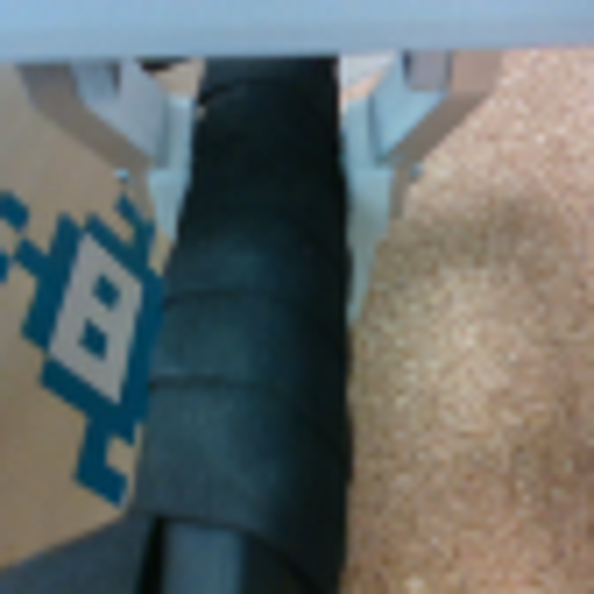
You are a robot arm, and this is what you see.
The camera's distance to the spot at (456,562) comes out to 23.6 cm.
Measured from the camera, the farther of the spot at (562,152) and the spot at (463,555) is the spot at (562,152).
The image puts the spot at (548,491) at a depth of 23.4 cm.
